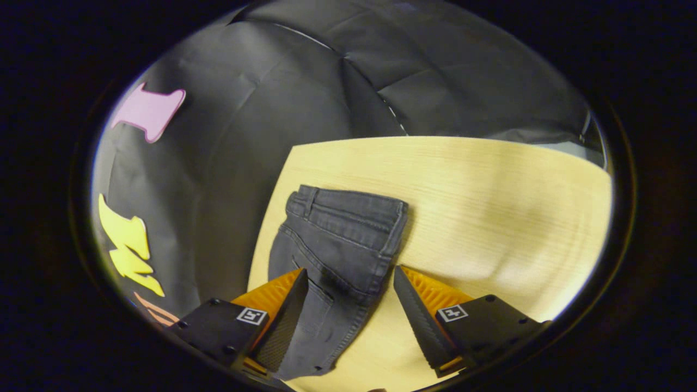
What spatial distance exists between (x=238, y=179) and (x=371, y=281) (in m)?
0.43

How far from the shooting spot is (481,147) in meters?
0.12

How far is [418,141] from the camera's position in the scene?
17.1cm

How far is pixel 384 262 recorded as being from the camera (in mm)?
141

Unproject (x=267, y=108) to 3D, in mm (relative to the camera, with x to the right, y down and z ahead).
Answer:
(-228, -289, 390)

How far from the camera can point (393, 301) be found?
13.3cm

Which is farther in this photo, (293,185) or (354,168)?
(293,185)

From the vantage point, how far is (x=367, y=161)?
22.3cm

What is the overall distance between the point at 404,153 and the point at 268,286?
0.631 ft

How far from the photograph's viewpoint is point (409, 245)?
0.14 meters

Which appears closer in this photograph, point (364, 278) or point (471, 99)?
point (364, 278)

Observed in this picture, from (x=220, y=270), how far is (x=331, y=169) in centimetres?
47.5

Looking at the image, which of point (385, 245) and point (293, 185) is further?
point (293, 185)

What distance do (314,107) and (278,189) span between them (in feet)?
0.99

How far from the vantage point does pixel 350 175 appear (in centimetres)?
23.9

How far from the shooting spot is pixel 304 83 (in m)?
0.41

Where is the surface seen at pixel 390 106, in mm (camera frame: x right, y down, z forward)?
(181, -462, 656)
